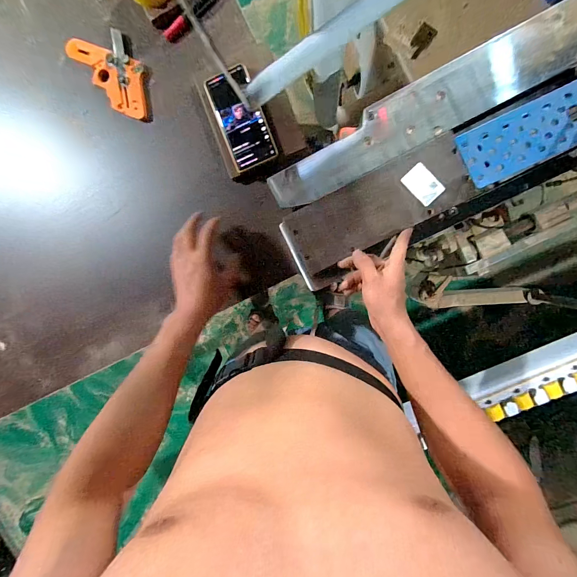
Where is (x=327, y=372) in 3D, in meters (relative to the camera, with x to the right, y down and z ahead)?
(0.050, 0.108, 0.393)

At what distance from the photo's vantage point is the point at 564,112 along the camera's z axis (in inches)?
16.37

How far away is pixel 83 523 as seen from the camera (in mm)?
289

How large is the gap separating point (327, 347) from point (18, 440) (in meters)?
2.276

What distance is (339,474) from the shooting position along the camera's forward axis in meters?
0.259

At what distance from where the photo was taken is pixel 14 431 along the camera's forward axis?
1749 millimetres

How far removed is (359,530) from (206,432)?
201 mm

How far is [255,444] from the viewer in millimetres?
301

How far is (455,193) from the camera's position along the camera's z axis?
48.3 cm

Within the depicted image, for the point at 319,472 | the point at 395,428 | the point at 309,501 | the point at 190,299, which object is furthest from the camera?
the point at 190,299

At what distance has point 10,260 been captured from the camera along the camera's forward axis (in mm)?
1013

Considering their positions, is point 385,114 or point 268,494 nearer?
point 268,494

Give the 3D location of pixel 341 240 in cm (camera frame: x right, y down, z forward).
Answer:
(8.9, -8.2, 51.5)

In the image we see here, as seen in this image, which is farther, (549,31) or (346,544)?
(549,31)

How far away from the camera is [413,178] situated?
1.606 feet

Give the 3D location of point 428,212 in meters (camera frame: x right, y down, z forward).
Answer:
(0.228, -0.124, 0.495)

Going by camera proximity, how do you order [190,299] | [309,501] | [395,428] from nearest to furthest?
[309,501]
[395,428]
[190,299]

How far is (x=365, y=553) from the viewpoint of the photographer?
196 millimetres

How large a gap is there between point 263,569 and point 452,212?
0.526m

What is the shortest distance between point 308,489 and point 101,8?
0.860 m

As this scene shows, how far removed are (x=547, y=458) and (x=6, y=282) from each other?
2.613 metres

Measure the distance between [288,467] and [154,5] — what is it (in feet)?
2.452

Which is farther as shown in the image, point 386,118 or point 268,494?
point 386,118
